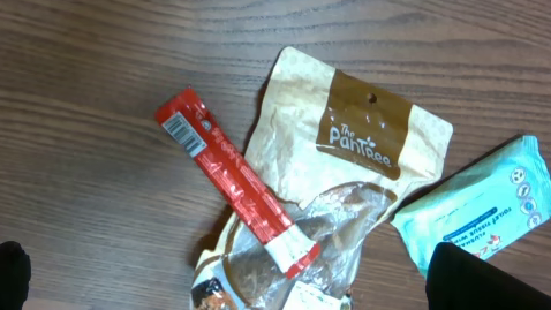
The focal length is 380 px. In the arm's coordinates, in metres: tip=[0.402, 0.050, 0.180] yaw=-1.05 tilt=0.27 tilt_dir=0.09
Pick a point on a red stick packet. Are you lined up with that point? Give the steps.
Red stick packet: at (183, 118)
Where the gripper would land: (193, 127)
Error right in the picture ≈ -0.006 m
Error up in the picture ≈ 0.007 m
Picture right, in the arm's axes = (cos(yaw), sin(yaw)) = (cos(-1.05), sin(-1.05)) = (0.498, -0.867)
Picture up, in the arm's axes = (-sin(yaw), cos(yaw)) = (0.867, 0.498)
Move = error right × picture right + error up × picture up = -0.006 × (0.498, -0.867) + 0.007 × (0.867, 0.498) = (0.003, 0.009) m
Goal = tip + move = (0.402, 0.050) + (0.003, 0.009) = (0.405, 0.059) m
Length of the move = √(0.003² + 0.009²) = 0.009 m
Lined up (within 0.02 m)? 0.009 < 0.02, so yes
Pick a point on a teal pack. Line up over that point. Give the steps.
Teal pack: at (496, 199)
Where the gripper would land: (193, 127)
Error right in the picture ≈ 0.239 m
Error up in the picture ≈ -0.060 m
Picture right, in the arm's axes = (cos(yaw), sin(yaw)) = (cos(-1.05), sin(-1.05)) = (0.498, -0.867)
Picture up, in the arm's axes = (-sin(yaw), cos(yaw)) = (0.867, 0.498)
Move = error right × picture right + error up × picture up = 0.239 × (0.498, -0.867) + (-0.060) × (0.867, 0.498) = (0.067, -0.237) m
Goal = tip + move = (0.402, 0.050) + (0.067, -0.237) = (0.469, -0.187) m
Length of the move = √(0.067² + (-0.237)²) = 0.246 m
Lined up before the move (within 0.02 m)? 0.246 ≥ 0.02, so no
